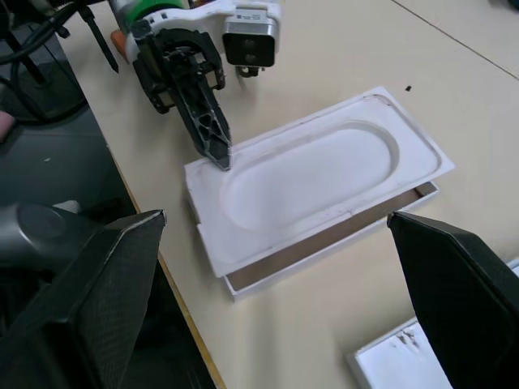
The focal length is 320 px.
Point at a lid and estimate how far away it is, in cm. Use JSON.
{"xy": [300, 178], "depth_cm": 23.3}
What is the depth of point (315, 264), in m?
0.222
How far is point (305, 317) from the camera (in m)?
0.212
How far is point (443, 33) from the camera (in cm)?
36.4
